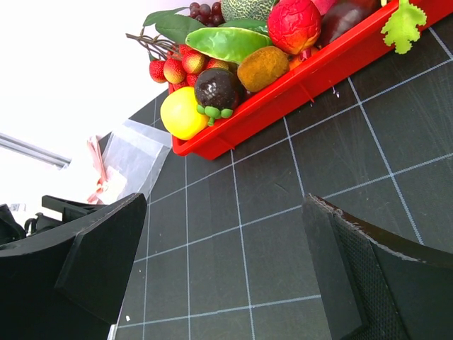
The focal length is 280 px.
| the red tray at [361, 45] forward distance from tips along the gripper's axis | 9.6 inches |
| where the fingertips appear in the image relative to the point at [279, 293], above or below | above |
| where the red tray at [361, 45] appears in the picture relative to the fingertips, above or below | above |
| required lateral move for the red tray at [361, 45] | right |
